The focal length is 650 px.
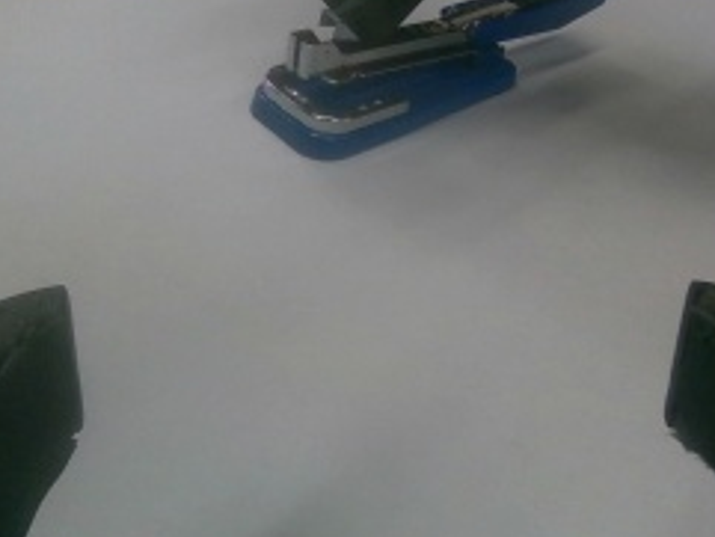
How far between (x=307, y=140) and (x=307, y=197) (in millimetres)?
30

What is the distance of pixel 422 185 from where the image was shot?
26.1cm

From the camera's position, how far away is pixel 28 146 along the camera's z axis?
0.24 m

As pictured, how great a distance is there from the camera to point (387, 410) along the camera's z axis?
7.10 inches

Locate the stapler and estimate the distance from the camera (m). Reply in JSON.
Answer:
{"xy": [393, 99], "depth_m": 0.277}

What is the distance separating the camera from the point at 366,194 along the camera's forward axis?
0.826 ft

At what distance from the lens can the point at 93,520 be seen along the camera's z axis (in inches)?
5.72

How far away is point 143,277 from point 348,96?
118 millimetres

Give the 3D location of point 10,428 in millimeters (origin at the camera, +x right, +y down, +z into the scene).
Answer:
(-39, 18, 70)

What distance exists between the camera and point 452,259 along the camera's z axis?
0.23 m

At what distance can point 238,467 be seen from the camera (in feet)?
0.53

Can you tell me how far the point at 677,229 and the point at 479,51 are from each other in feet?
0.41

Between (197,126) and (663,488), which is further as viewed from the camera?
(197,126)

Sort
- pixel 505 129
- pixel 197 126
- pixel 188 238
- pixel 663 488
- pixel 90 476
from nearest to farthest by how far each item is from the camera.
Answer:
pixel 90 476 → pixel 663 488 → pixel 188 238 → pixel 197 126 → pixel 505 129

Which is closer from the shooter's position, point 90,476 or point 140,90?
point 90,476

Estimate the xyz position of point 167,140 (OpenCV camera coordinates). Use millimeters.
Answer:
(-79, -53, 260)

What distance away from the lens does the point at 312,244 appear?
0.23 m

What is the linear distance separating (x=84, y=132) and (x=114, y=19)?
11.0 cm
